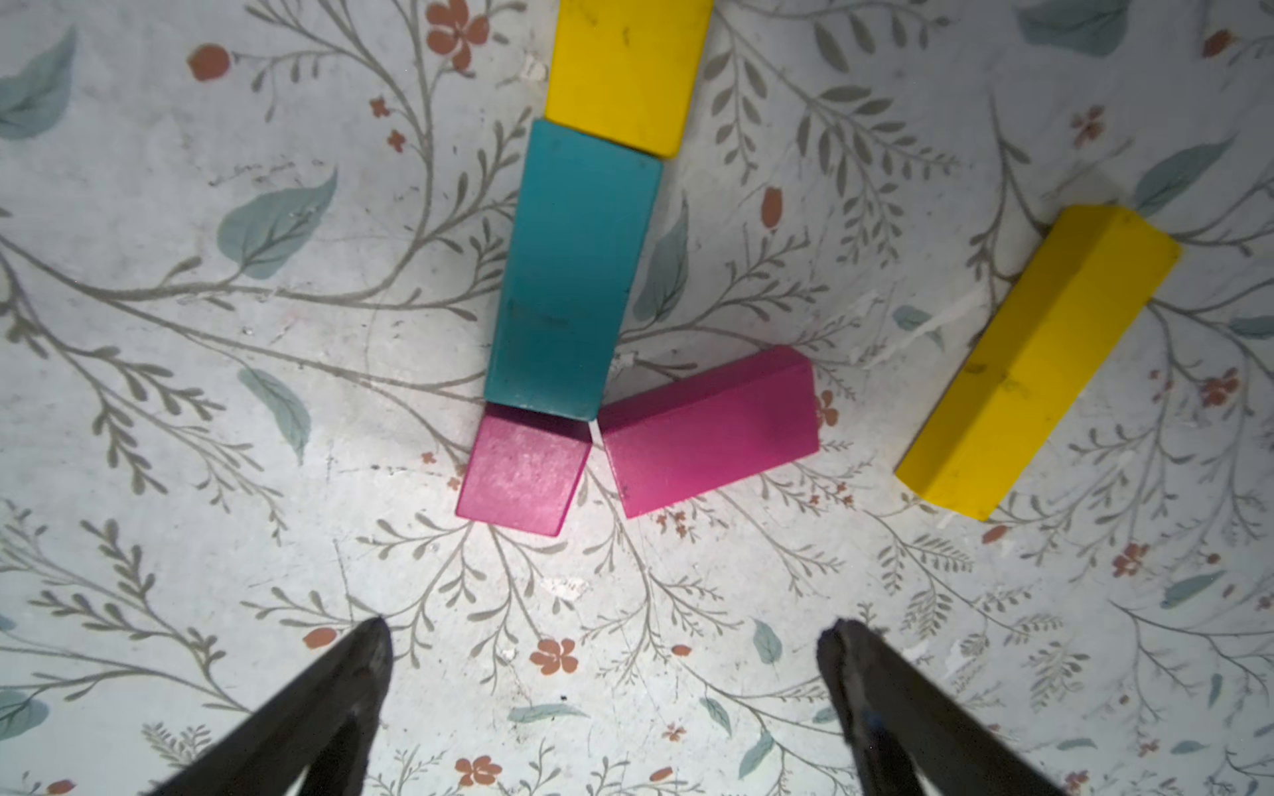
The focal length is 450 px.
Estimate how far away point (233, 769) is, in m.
0.060
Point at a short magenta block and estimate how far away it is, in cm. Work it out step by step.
Pixel: (524, 475)
Opposite edges: (513, 528), (538, 413)
Apparent span = sqrt((538 - 513)^2 + (528 - 413)^2) = 118 px
Physical span ≈ 3.1 cm
Distance = focal length * physical span / apparent span = 450 * 3.1 / 118 = 11.8 cm
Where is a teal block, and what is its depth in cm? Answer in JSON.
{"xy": [572, 274], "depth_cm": 10.1}
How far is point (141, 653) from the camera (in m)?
0.133
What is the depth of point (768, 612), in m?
0.170
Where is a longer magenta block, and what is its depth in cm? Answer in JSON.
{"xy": [709, 430], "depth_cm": 12.3}
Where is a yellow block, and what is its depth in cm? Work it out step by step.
Pixel: (628, 68)
Opposite edges: (553, 52), (695, 81)
Apparent span = sqrt((695 - 553)^2 + (81 - 52)^2) = 145 px
Physical span ≈ 2.9 cm
Distance = focal length * physical span / apparent span = 450 * 2.9 / 145 = 9.0 cm
